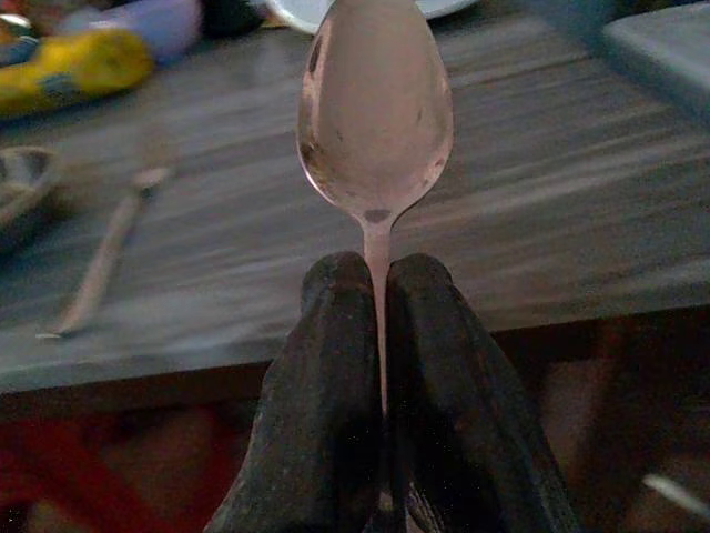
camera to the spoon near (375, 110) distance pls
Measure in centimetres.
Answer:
About 11.4 cm.
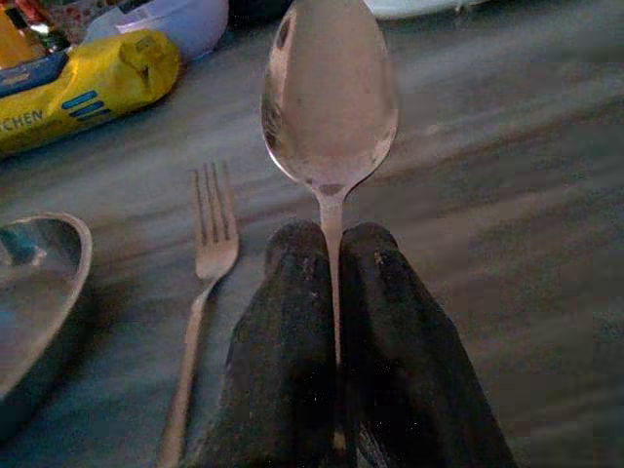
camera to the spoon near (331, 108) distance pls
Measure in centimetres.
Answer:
About 11.1 cm.
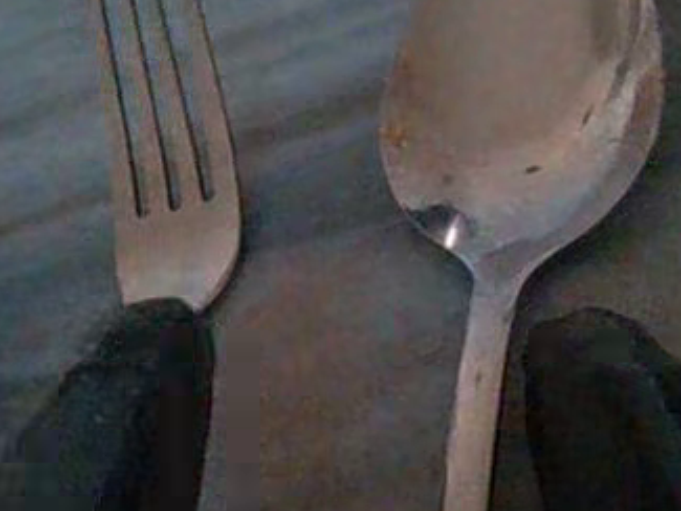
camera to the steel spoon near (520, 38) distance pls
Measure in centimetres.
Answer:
About 11.7 cm.
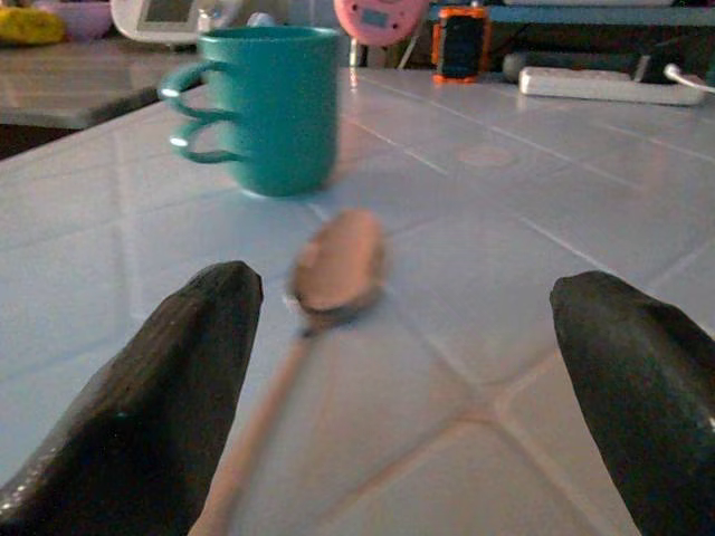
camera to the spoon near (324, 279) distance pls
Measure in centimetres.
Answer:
About 18.6 cm.
